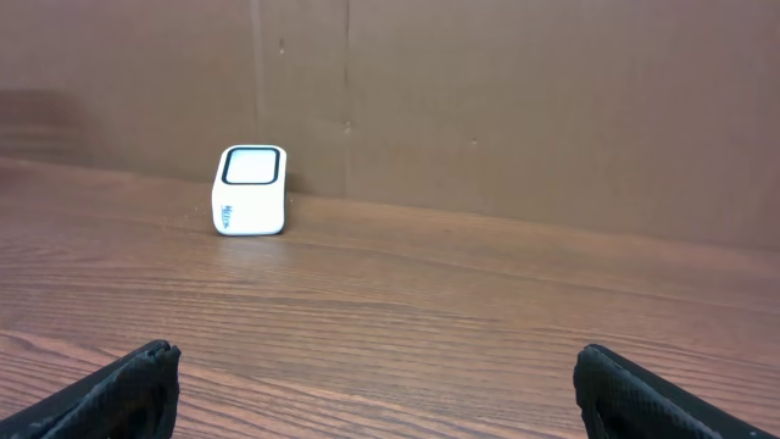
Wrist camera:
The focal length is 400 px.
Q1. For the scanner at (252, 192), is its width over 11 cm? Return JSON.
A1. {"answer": false}

